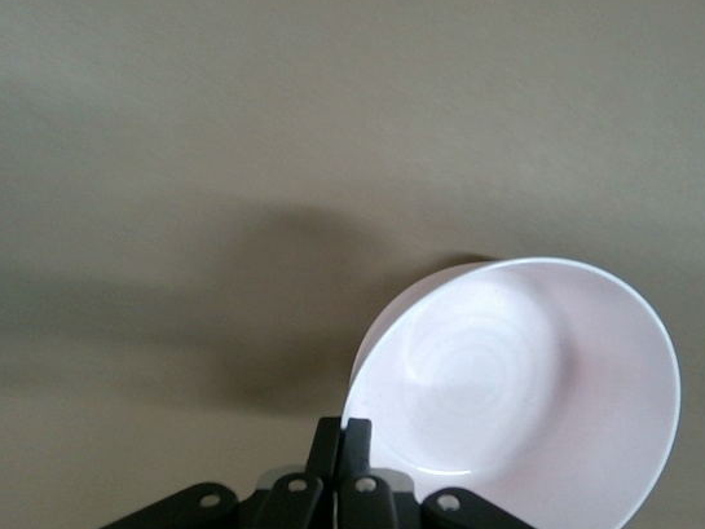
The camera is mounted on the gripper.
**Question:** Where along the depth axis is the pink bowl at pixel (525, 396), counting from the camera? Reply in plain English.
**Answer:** Maybe 21.8 centimetres.

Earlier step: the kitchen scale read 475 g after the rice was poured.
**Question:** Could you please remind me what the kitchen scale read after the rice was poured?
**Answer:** The kitchen scale read 475 g.

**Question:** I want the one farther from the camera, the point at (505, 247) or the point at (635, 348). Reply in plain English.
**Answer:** The point at (505, 247) sits farther back.

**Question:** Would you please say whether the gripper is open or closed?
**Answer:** The gripper looks closed, with its black fingers nearly together at the rim of the object.

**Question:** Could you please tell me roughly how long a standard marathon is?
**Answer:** A standard marathon is about 42.2 kilometres long.

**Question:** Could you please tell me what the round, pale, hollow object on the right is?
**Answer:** It looks like a bowl.

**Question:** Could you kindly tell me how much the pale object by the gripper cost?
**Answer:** Sorry, I can't tell its price from the photo.

